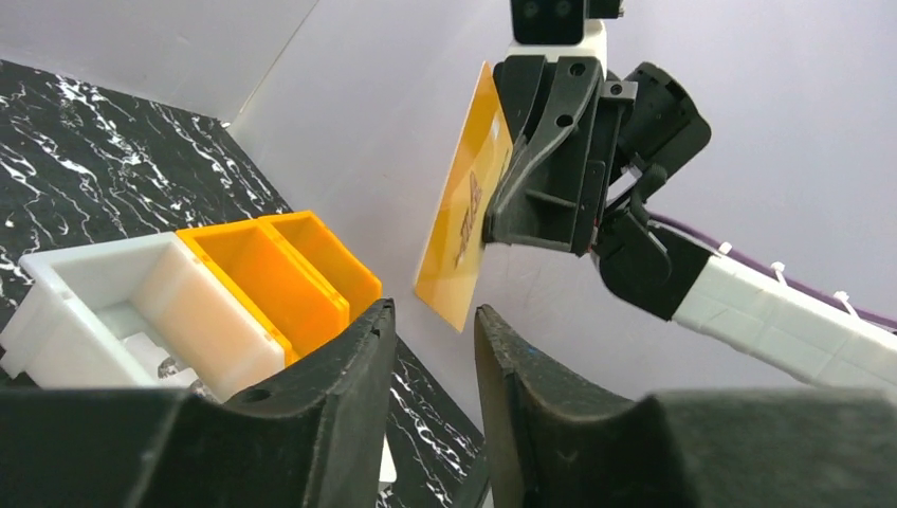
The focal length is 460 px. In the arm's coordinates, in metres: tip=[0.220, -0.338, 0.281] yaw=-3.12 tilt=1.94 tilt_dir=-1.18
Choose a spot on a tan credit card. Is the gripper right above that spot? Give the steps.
Tan credit card: at (453, 256)
Spot straight below the gripper: (433, 312)
Gap right in the picture ≈ -0.005 m, ignoring height (the point only appears right of the landing spot because of the viewpoint)
Gap up in the picture ≈ 0.013 m
Picture right, in the arm's axes = (cos(yaw), sin(yaw)) = (cos(-3.12), sin(-3.12)) = (-1.000, -0.022)
Picture up, in the arm's axes = (-sin(yaw), cos(yaw)) = (0.022, -1.000)
Move = gap right × picture right + gap up × picture up = -0.005 × (-1.000, -0.022) + 0.013 × (0.022, -1.000) = (0.005, -0.013) m
Goal = tip + move = (0.220, -0.338) + (0.005, -0.013) = (0.225, -0.351) m
Distance to move = √(0.005² + (-0.013)²) = 0.014 m
Lined up (within 0.02 m)? 0.014 < 0.02, so yes
